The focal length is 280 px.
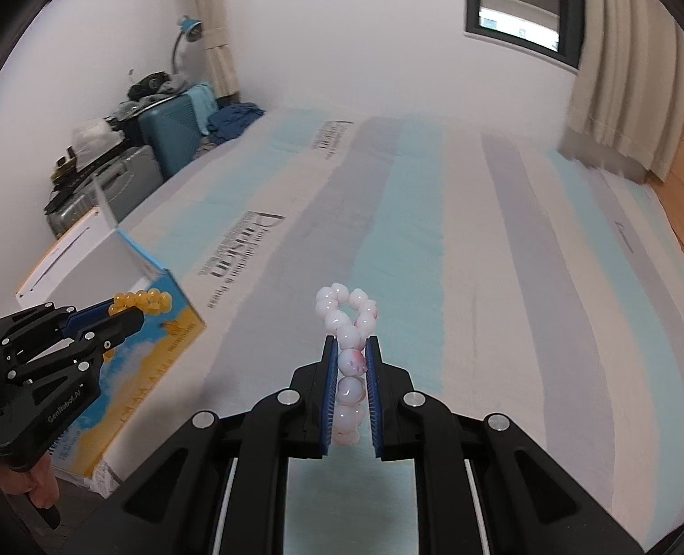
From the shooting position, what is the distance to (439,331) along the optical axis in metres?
0.359

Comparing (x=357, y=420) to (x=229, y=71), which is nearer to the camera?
(x=357, y=420)

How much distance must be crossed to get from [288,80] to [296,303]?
104.5cm

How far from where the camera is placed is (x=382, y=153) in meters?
0.777

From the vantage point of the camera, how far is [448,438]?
0.182ft

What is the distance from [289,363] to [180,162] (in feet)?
3.147

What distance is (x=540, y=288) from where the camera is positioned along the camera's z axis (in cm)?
40.6

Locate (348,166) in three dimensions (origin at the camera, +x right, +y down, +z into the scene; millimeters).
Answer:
(17, -310, 728)

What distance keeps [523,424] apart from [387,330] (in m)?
0.226

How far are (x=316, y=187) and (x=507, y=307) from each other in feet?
1.659

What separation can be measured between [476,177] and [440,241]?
13.37 inches

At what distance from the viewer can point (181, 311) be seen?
0.315 meters

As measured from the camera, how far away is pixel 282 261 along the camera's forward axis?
0.470 m

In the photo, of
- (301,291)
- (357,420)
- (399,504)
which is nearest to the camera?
(357,420)

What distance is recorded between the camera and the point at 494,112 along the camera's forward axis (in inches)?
32.35

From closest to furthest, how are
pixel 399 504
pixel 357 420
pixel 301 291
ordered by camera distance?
pixel 357 420 → pixel 399 504 → pixel 301 291

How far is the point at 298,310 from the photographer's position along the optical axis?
393 millimetres

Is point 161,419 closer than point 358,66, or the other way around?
point 161,419

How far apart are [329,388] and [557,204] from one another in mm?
847

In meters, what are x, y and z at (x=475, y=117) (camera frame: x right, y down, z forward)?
(0.524, -0.640, 0.865)

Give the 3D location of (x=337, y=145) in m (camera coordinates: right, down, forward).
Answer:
(-0.018, -0.424, 0.818)

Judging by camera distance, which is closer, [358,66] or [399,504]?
[399,504]

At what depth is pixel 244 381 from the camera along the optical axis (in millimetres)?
312
